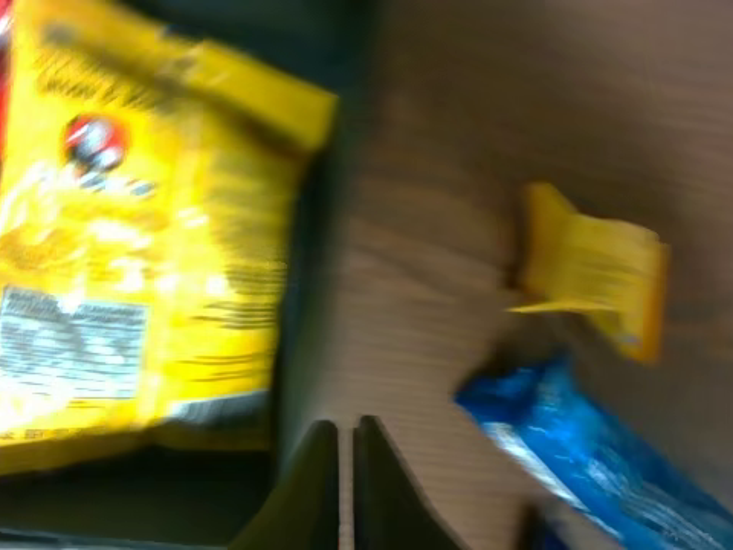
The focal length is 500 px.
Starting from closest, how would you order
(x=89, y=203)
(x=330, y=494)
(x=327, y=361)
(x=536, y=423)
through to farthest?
(x=330, y=494), (x=89, y=203), (x=536, y=423), (x=327, y=361)

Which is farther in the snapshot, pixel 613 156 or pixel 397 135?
pixel 613 156

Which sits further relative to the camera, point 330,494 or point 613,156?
point 613,156

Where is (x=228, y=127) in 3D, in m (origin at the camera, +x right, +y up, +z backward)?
(-0.048, 0.051, -0.169)

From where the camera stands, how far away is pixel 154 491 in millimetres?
162

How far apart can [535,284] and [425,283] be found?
4.9cm

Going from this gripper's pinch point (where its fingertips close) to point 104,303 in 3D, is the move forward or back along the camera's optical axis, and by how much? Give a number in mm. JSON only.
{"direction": "forward", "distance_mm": 56}

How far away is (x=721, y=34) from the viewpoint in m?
0.27

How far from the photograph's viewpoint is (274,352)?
188mm

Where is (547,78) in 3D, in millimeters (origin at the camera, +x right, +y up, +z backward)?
(90, 98, -249)

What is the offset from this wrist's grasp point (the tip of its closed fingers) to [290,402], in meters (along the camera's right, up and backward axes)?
(-0.030, -0.022, -0.125)

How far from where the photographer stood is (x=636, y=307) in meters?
0.23

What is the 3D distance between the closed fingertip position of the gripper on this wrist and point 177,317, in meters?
0.09

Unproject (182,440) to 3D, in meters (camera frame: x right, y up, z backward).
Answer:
(-0.067, -0.060, -0.177)

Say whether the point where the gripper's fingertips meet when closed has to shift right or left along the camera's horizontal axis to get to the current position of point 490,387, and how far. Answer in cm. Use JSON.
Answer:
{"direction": "right", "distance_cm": 6.0}

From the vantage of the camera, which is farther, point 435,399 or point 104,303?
point 435,399

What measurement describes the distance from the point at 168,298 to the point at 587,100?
22.3cm

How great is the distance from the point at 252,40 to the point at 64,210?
0.10 metres

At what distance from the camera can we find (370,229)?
8.98 inches

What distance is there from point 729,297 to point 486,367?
14.8 cm

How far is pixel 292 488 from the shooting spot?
2.66 inches

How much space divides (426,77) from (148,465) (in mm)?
203

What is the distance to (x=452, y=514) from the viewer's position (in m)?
0.24

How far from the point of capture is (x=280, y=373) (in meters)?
0.21

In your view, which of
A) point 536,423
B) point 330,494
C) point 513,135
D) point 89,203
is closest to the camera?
point 330,494

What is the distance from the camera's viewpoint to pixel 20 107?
146 millimetres

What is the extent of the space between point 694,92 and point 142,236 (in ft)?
0.94
